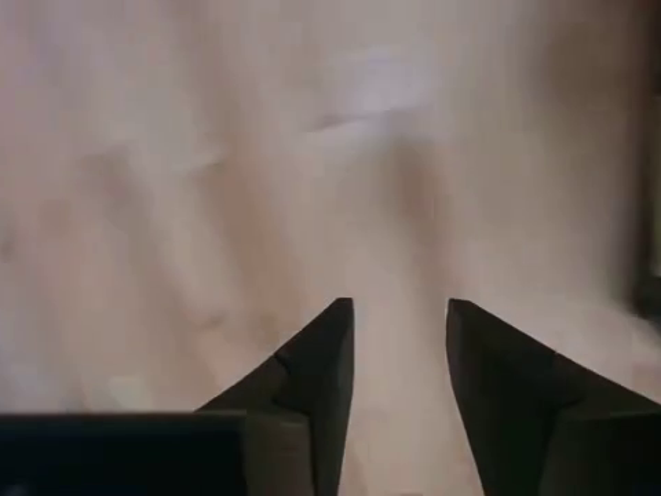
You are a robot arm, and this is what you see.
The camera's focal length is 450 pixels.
Query: Would you say pixel column 464, row 357 is behind pixel column 324, row 433, depth-wise, from the camera's view? Return JSON.
Result: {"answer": true}
Query: Would you say pixel column 84, row 229 is behind pixel column 466, row 347, depth-wise, from the camera's view? Return JSON.
Result: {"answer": true}
Query: what is distance of pixel column 98, row 44 to the camera
Measure in inches. Return JSON.
Result: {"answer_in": 7.8}
Query: For the log: distance between pixel column 274, row 280 and pixel column 464, row 357? Measure in inches. Return JSON.
Result: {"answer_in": 5.0}
Query: Give the 3D distance separating pixel column 324, row 433 and pixel column 84, row 229. Measure in inches. Return JSON.
Result: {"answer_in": 8.1}
Query: What depth does the camera see pixel column 382, row 426 at? Measure in inches. Return JSON.
Result: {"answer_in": 8.5}
